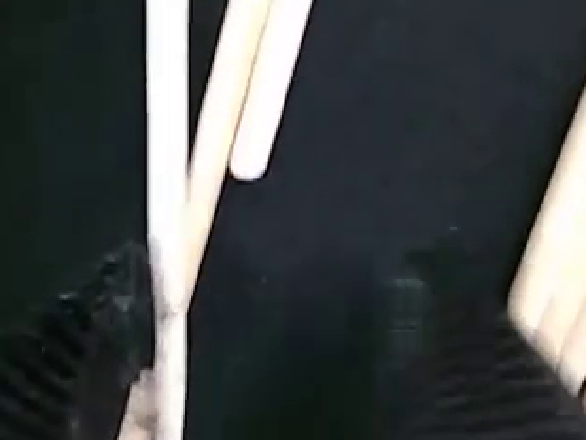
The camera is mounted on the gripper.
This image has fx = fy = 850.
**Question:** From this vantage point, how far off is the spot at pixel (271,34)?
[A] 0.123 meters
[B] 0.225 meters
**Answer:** A

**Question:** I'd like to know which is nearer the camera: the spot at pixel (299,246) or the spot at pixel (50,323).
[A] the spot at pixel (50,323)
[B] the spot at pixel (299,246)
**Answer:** A

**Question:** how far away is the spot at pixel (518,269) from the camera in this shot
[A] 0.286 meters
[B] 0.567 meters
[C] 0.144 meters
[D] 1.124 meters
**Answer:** C

